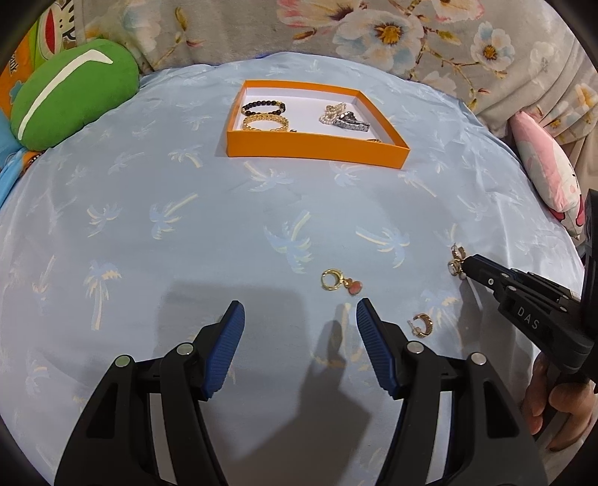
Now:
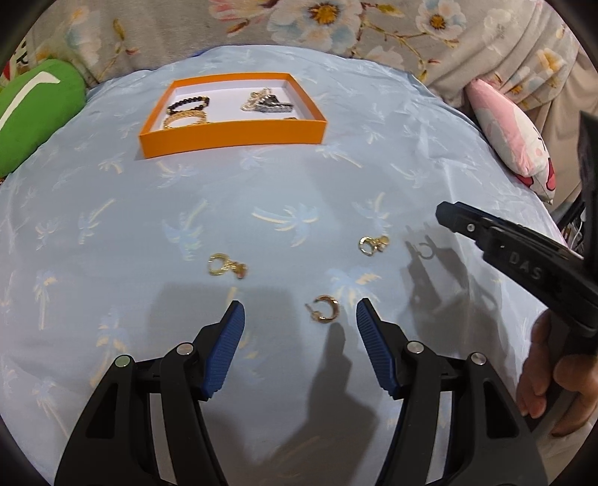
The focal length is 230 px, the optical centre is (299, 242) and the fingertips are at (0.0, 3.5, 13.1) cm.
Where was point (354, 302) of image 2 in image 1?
[440, 320]
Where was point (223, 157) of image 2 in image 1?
[314, 169]
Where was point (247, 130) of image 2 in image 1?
[334, 145]
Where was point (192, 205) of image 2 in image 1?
[294, 215]
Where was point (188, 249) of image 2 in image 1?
[298, 261]
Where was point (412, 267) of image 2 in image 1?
[480, 294]
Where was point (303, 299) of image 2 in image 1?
[406, 316]
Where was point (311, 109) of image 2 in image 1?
[390, 133]
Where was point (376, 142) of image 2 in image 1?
[442, 172]
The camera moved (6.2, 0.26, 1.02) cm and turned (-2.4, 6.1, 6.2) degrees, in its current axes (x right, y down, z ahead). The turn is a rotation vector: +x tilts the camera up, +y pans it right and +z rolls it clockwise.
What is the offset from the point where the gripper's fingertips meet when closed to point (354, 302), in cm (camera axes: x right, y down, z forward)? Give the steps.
In image 1: (440, 320)
Lens distortion: too large to triangulate
Depth by eye ≈ 14.8 cm
Right of the camera ≈ 3.7 cm
Down from the camera ≈ 4.0 cm
Offset = (right, down, depth) − fingertips = (3.7, 4.0, 14.8) − (0.0, 3.5, 13.1) = (3.7, 0.5, 1.7) cm
Is that point where the fingertips would close? maybe
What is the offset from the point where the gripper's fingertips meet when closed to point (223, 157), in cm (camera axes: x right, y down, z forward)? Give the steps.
In image 1: (314, 169)
Lens distortion: too large to triangulate
Depth by eye ≈ 21.5 cm
Right of the camera ≈ -7.8 cm
Down from the camera ≈ -8.7 cm
Offset = (right, down, depth) − fingertips = (-7.8, -8.7, 21.5) − (0.0, 3.5, 13.1) = (-7.8, -12.2, 8.4) cm
Is that point where the fingertips would close? no
